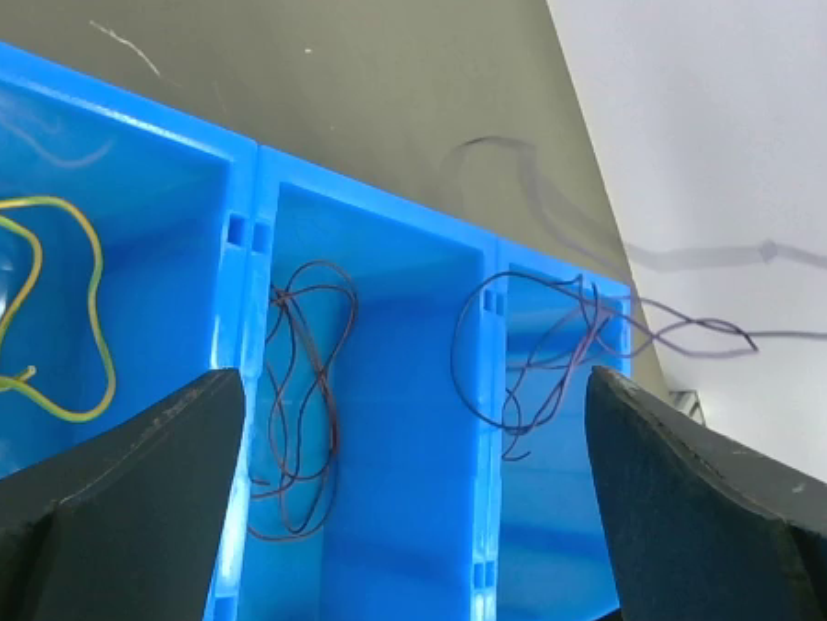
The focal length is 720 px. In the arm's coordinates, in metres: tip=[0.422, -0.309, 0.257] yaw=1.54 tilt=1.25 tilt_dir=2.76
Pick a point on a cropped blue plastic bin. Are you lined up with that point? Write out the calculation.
Cropped blue plastic bin: pixel (348, 612)
Going straight down, the gripper lands at: (52, 419)
Error right in the picture ≈ 0.168 m
Error up in the picture ≈ -0.096 m
Picture right, in the arm's axes = (cos(yaw), sin(yaw)) = (cos(1.54), sin(1.54)) = (0.031, 1.000)
Picture up, in the arm's axes = (-sin(yaw), cos(yaw)) = (-1.000, 0.031)
Move = error right × picture right + error up × picture up = 0.168 × (0.031, 1.000) + (-0.096) × (-1.000, 0.031) = (0.101, 0.165) m
Goal = tip + move = (0.422, -0.309) + (0.101, 0.165) = (0.523, -0.144) m
Distance to move = √(0.101² + 0.165²) = 0.193 m
Lined up (within 0.02 m)? 0.193 ≥ 0.02, so no
